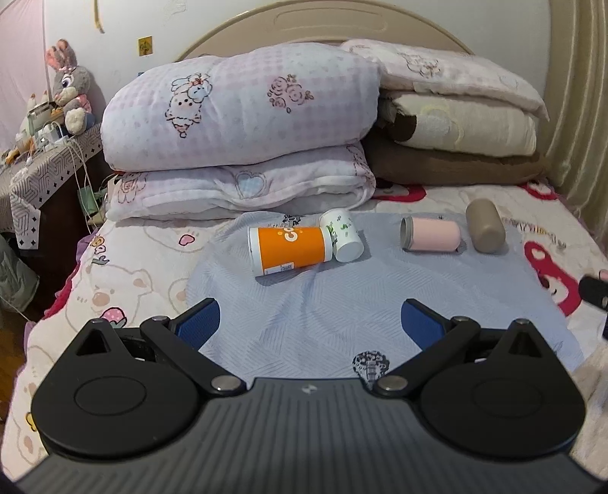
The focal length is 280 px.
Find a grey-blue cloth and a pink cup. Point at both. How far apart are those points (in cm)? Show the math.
Grey-blue cloth: at (334, 311), depth: about 41.9 cm
Pink cup: at (431, 234), depth: about 47.9 cm
Gap across the image: about 21.7 cm
Depth gap = 47.9 - 41.9 = 6.0 cm
Straight-line distance = sqrt(gap across the image^2 + depth gap^2) = sqrt(21.7^2 + 6.0^2) = 22.5 cm
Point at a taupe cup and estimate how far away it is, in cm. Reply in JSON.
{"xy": [485, 224], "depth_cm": 47.2}
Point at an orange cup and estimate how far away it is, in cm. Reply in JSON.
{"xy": [288, 248], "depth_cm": 45.2}
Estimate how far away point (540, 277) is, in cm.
45.7
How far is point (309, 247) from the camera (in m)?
0.461
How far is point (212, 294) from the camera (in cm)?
45.2
